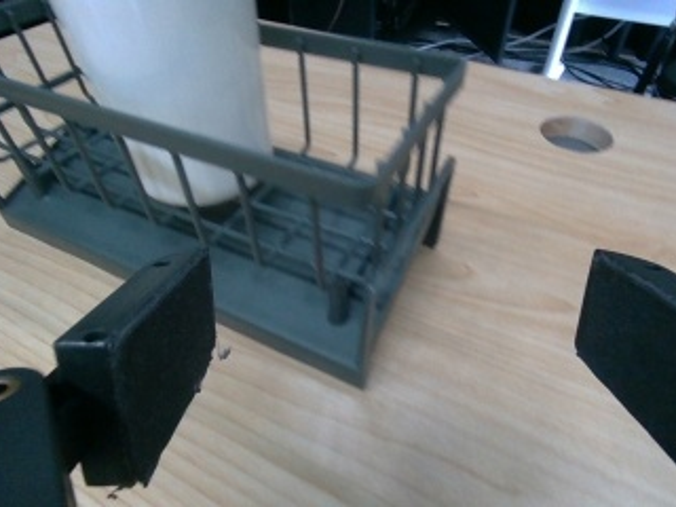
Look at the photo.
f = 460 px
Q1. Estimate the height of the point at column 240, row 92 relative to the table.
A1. 96 millimetres

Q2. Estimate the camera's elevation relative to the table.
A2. 176 millimetres

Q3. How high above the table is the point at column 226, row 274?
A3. 19 millimetres

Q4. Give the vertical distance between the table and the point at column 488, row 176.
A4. 0 millimetres

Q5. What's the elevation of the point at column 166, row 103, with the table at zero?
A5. 99 millimetres

